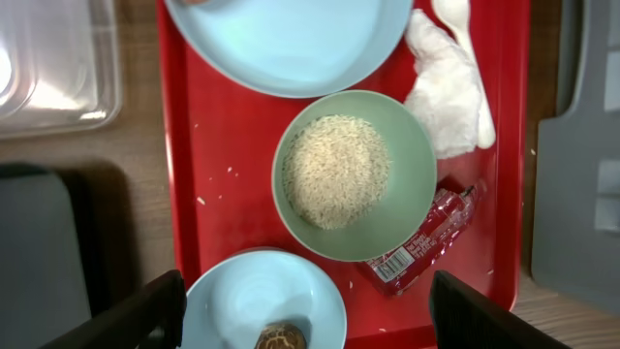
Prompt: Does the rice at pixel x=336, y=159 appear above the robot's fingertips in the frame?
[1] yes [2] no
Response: 1

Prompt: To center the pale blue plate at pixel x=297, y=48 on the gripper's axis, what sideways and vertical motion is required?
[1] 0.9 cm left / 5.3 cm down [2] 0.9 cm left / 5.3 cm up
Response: 2

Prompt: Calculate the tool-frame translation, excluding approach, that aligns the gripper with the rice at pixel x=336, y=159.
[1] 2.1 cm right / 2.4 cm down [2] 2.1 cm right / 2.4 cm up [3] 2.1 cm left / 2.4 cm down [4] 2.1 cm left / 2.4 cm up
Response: 1

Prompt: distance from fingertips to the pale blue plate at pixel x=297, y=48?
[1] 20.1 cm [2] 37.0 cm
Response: 1

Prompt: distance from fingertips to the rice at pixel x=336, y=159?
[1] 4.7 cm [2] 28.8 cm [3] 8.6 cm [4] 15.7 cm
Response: 4

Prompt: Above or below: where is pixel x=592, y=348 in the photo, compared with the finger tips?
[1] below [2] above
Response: 1

